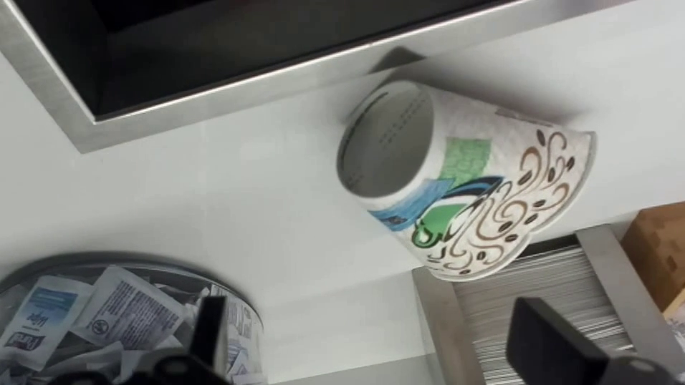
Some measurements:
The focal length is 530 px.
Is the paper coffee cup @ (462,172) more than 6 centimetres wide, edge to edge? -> yes
